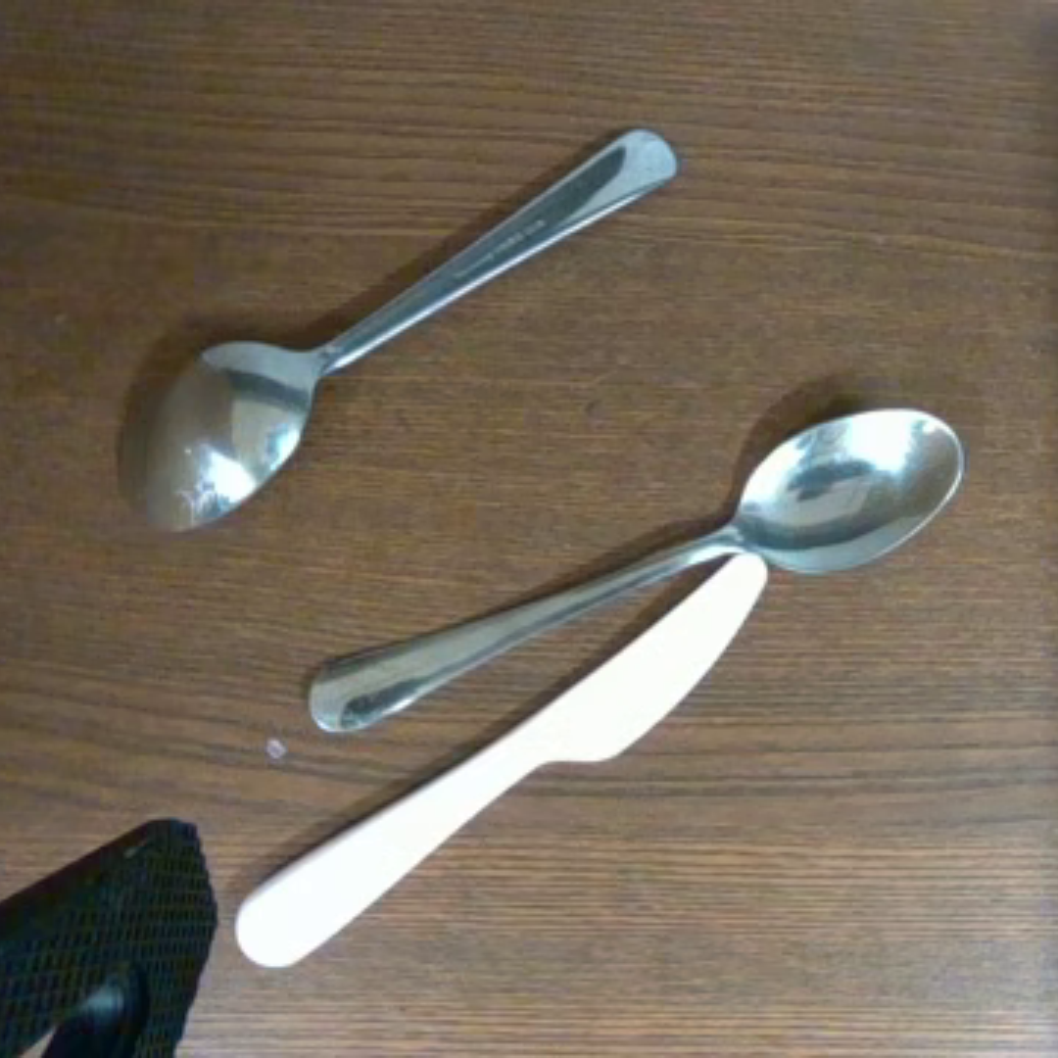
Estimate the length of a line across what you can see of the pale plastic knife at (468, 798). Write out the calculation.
Actual size ≈ 17.1 cm
Opposite edges: (245, 953), (753, 603)
Size in pixels = √((753 − 245)² + (953 − 603)²) = 617 px
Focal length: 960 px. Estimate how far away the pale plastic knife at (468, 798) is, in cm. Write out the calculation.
Depth = focal length × actual size / size in pixels = 960 × 17.1 / 617 = 26.6 cm
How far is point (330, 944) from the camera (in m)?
0.263
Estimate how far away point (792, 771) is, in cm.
27.3
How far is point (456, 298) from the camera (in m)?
0.282
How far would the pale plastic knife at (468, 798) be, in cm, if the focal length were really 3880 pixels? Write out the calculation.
Depth = focal length × actual size / size in pixels = 3880 × 17.1 / 617 = 107.5 cm
